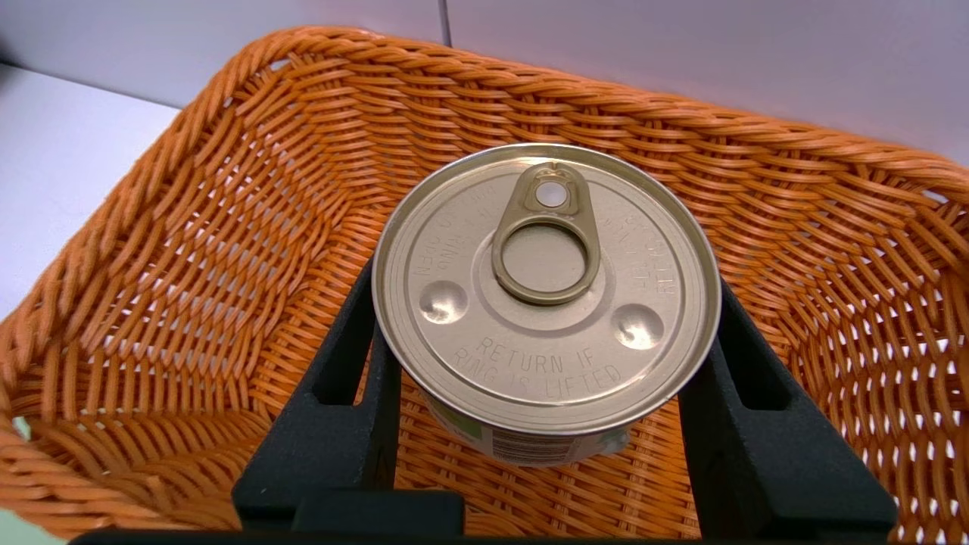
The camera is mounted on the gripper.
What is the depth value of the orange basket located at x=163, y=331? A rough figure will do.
18 centimetres.

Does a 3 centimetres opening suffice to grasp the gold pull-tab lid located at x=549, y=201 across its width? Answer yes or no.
Yes.

